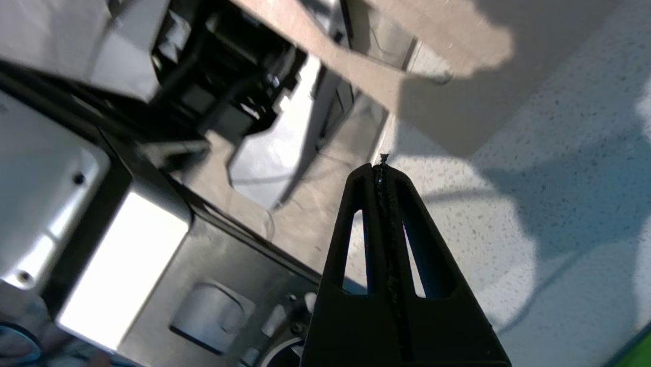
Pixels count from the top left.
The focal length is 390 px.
[INFO] the point at (490, 57) distance to camera: 24 cm
[INFO] camera-to-point at (329, 136) distance: 94 cm
[INFO] depth to the point at (539, 125): 26 cm
[INFO] farther one between the point at (169, 304) and the point at (374, 89): The point at (169, 304)
[INFO] real distance the point at (539, 125) to the point at (169, 304): 33 cm
[INFO] the point at (512, 110) camera distance: 25 cm
[INFO] depth of the point at (409, 107): 27 cm
[INFO] range the point at (329, 136) to the point at (512, 110): 70 cm
